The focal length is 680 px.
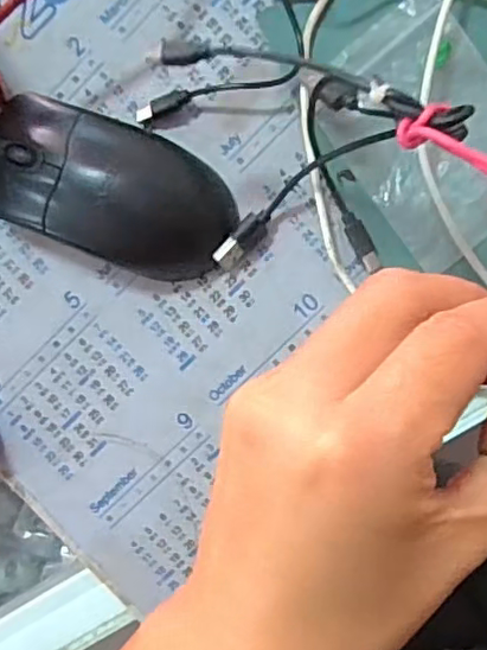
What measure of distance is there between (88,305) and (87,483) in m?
0.086

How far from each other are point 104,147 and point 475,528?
0.219 metres

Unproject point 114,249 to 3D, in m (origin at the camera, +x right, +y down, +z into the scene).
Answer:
(-0.056, -0.031, 0.300)

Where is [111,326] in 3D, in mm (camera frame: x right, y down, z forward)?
(-62, 2, 325)

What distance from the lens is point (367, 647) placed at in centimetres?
14.6

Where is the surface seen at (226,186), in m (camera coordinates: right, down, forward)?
(-0.008, -0.061, 0.318)

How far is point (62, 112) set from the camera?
30.4 centimetres

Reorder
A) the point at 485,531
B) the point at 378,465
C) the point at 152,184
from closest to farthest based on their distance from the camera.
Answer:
the point at 378,465, the point at 485,531, the point at 152,184

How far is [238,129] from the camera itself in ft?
1.056

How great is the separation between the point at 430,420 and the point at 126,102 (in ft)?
0.794

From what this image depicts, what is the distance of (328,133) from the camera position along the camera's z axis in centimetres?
31.2

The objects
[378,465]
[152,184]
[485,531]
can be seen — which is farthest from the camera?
[152,184]

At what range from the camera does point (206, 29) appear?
322mm

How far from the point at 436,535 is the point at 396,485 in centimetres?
2.6

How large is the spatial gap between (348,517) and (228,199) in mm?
210

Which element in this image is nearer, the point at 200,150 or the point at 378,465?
the point at 378,465

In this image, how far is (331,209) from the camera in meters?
0.315

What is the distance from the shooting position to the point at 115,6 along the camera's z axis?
323mm

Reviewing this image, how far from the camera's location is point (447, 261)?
30.8 cm

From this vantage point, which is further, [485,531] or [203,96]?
[203,96]

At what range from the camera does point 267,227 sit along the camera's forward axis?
1.047 ft

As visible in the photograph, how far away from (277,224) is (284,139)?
3.8 centimetres
